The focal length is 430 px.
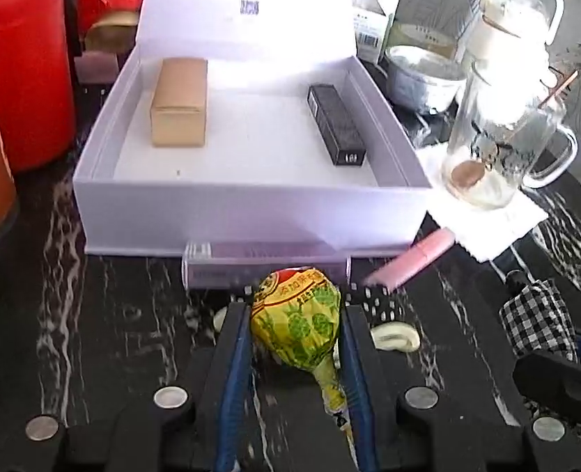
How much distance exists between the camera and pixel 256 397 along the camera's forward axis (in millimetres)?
211

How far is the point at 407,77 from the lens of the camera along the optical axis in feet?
1.373

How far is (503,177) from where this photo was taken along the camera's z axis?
312 mm

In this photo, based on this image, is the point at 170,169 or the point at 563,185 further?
the point at 563,185

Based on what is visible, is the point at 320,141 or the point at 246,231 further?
the point at 320,141

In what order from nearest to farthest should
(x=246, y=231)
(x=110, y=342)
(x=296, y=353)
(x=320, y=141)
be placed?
(x=296, y=353) < (x=110, y=342) < (x=246, y=231) < (x=320, y=141)

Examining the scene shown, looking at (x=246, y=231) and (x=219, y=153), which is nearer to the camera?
(x=246, y=231)

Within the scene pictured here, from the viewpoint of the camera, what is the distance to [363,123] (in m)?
0.376

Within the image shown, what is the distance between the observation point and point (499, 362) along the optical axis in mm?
241

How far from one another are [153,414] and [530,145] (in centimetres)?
31.5

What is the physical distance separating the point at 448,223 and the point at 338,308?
0.233 metres

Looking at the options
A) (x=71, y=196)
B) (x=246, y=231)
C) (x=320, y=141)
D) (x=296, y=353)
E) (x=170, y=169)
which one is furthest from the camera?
(x=320, y=141)

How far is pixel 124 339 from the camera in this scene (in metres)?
0.222

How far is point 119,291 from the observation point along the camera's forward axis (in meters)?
0.244

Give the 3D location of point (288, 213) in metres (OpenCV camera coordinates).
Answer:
(-0.001, -0.013, 0.256)

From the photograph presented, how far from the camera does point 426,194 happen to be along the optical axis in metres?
0.258

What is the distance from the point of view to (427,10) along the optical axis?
723 mm

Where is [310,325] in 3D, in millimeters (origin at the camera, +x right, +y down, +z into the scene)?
(5, 24, 112)

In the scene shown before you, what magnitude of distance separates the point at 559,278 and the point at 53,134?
1.403 ft

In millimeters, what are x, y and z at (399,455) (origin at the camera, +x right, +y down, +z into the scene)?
(20, 41, 70)

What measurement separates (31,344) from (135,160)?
17.2cm

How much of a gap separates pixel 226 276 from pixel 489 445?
0.553ft

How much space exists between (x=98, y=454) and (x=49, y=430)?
1.1cm
